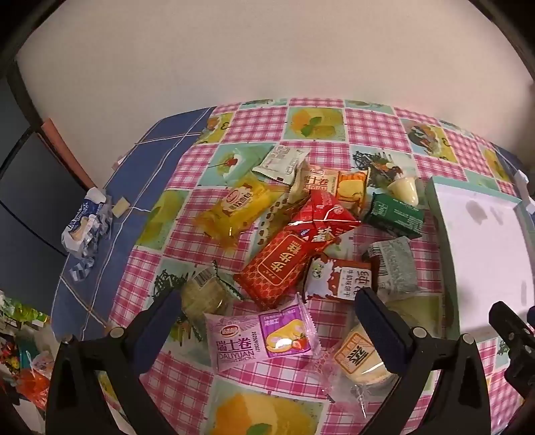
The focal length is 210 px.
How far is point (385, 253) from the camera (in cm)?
18.5
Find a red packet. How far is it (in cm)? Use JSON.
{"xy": [276, 269], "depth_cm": 21.4}
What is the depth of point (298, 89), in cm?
39.5
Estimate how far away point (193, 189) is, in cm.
31.9
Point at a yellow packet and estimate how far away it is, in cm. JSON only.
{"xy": [233, 213], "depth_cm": 22.2}
